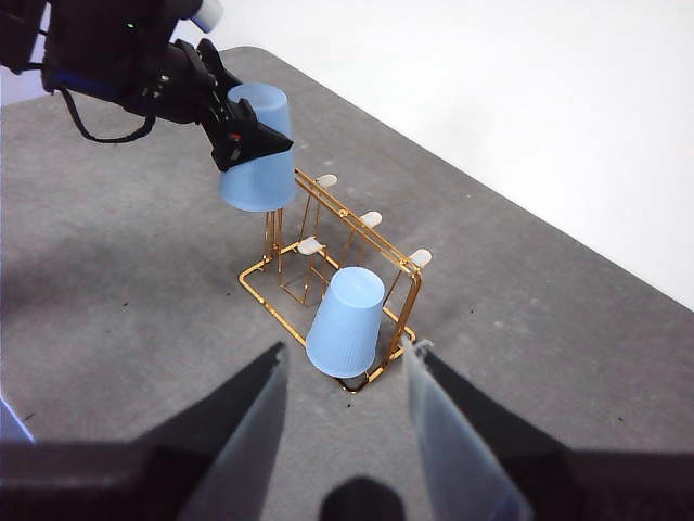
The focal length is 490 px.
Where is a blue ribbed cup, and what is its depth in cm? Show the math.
Pixel: (343, 335)
Endpoints: (315, 316), (378, 327)
Apparent size = sqrt((378 - 315)^2 + (327 - 316)^2) = 64 px
Actual size ≈ 6.7 cm
Depth = focal length * actual size / apparent size = 490 * 6.7 / 64 = 51.3 cm
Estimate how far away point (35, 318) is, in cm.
56.2
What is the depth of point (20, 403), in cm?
49.6
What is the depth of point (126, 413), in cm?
50.9
